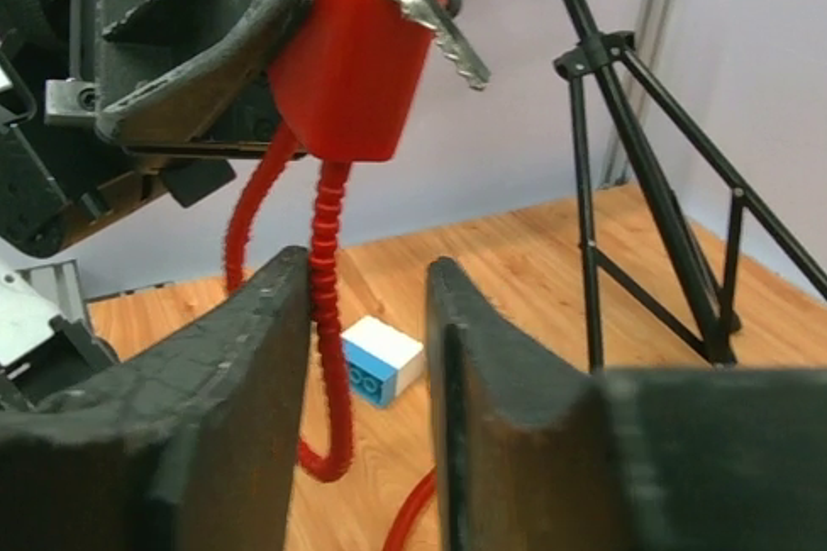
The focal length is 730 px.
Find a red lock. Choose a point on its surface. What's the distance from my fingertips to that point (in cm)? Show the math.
Where the fingertips would meet: at (366, 265), depth ≈ 14.9 cm
Red lock: at (346, 72), depth ≈ 11.2 cm
Ahead = object depth - fingertip depth = 11.2 - 14.9 = -3.7 cm
Right of the fingertips ≈ -0.2 cm
Down from the fingertips ≈ -3.4 cm
Straight-line distance = √(ahead² + right² + down²) = √((-3.7)² + (-0.2)² + (-3.4)²) = 5.0 cm
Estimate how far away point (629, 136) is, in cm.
62.4
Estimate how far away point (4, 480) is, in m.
0.042
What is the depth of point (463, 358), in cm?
8.8
